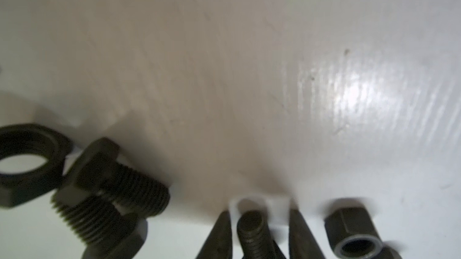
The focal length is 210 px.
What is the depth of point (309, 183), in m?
0.083
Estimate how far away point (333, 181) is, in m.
0.082
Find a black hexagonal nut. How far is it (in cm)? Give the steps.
Pixel: (20, 190)
Endpoints: (20, 124), (20, 203)
Size in pixels = 203 - 124 = 79 px
True size ≈ 2.3 cm
Depth = focal length × true size / size in pixels = 210 × 2.3 / 79 = 6.1 cm
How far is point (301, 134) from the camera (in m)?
0.070
